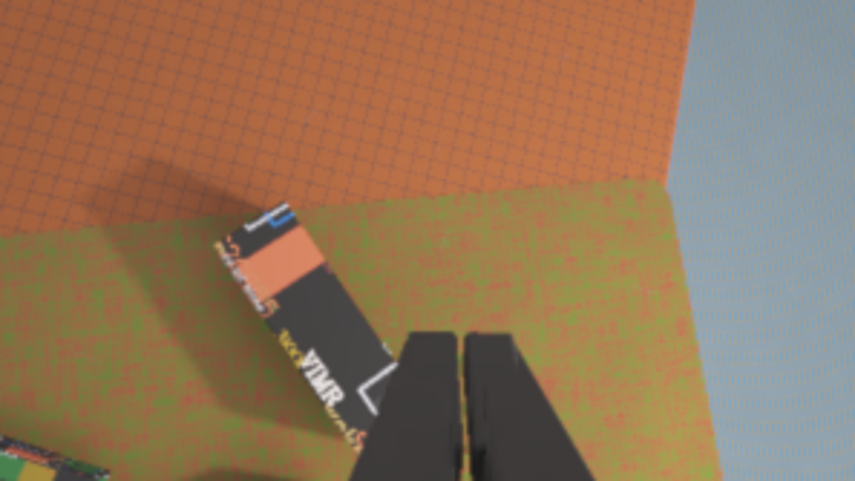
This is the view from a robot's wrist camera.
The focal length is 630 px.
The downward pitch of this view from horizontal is 76 deg.
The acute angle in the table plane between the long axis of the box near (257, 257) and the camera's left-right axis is 55 deg.
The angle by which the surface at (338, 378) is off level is 0 deg.
